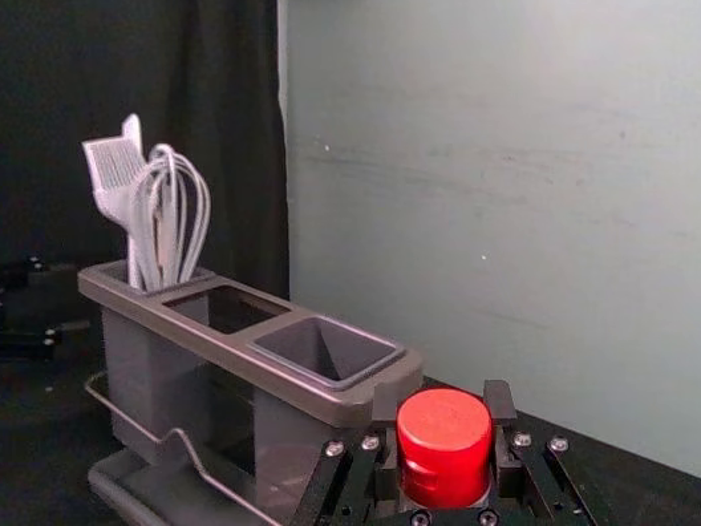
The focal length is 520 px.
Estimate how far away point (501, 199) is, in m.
0.770
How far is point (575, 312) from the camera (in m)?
0.737
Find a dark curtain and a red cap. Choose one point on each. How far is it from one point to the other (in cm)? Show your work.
Dark curtain: pixel (129, 60), depth ≈ 81.1 cm
Red cap: pixel (444, 432), depth ≈ 13.4 cm
Gap across the image ≈ 52.7 cm
Depth gap = 81.1 − 13.4 = 67.7 cm
Straight-line distance = √(gap across the image² + depth gap²) = √(52.7² + 67.7²) = 85.8 cm
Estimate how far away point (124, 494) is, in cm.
34.0
